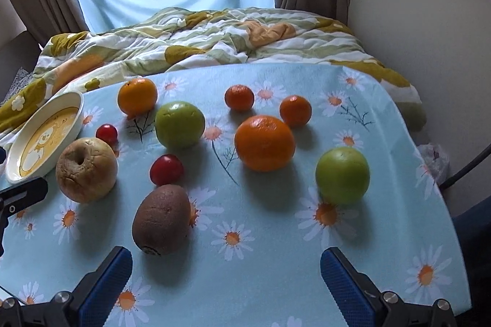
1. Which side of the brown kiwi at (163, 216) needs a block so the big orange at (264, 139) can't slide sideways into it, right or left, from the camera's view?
Right.
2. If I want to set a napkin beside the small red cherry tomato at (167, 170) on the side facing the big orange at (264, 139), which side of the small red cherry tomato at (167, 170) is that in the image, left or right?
Right.
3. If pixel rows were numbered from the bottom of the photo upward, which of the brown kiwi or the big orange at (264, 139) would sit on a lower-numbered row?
The brown kiwi.
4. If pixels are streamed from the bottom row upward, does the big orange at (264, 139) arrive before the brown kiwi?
No.
